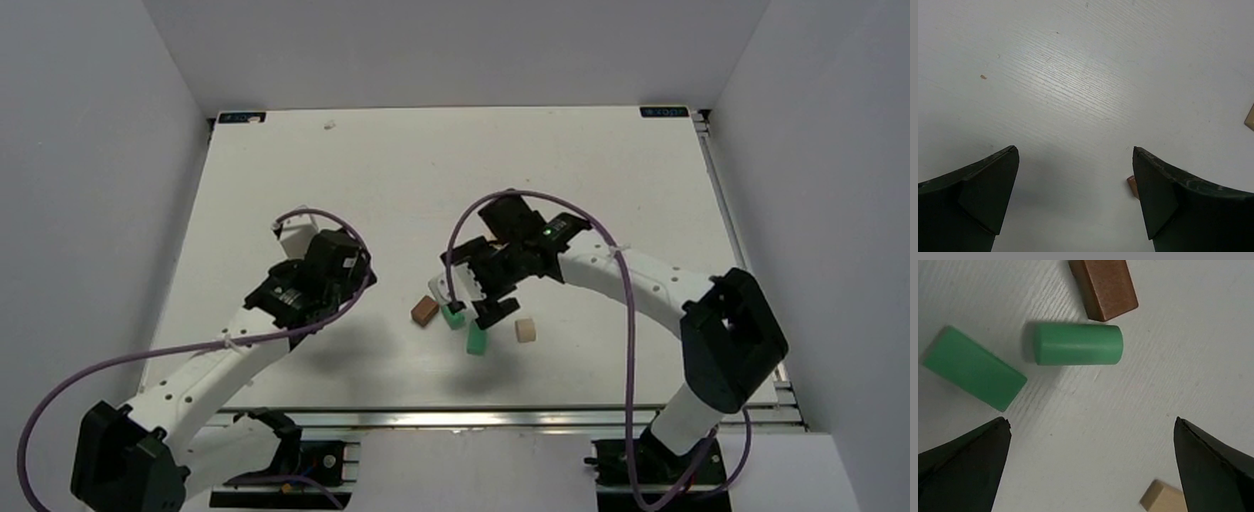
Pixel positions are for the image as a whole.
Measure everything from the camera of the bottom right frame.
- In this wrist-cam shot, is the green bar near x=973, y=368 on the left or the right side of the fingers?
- Left.
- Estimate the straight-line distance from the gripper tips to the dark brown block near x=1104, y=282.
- ~102mm.
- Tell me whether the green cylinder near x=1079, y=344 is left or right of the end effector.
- Left.
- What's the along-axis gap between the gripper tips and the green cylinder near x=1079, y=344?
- ~75mm.
